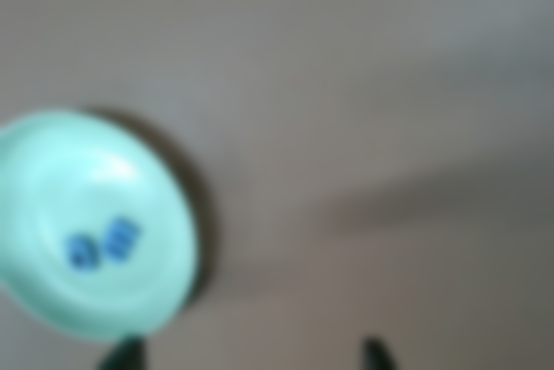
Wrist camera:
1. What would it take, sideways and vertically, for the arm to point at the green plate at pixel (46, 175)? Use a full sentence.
Lining the jaws up with the green plate at pixel (46, 175) requires a translation of 18.9 centimeters left and 8.5 centimeters up.
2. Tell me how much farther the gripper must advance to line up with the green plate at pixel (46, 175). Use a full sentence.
The remaining forward travel before the fingers are even with the green plate at pixel (46, 175) is 15.7 centimeters.
